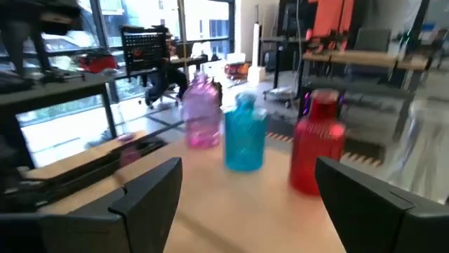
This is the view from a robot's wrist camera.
On a round trip from its current spot to the ribbed pink bottle-shaped vase seen at (201,111) and back, does the gripper's return leg head left in the camera view?
A. yes B. no
B
If I slice the image with a vertical cut through the gripper, which piece, left or right, would not contain the red vase seen at (318,141)?
A. right B. left
B
For someone opposite the camera, to bring the ribbed pink bottle-shaped vase seen at (201,111) closer to the red vase seen at (318,141), should I say move it to your left or right?
A. left B. right
A
First claim: the ribbed pink bottle-shaped vase seen at (201,111) is not nearer the camera than the red vase seen at (318,141). Second claim: the red vase seen at (318,141) is not nearer the camera than the ribbed pink bottle-shaped vase seen at (201,111). Which is accurate, the second claim or the first claim?
A. the second claim B. the first claim
B
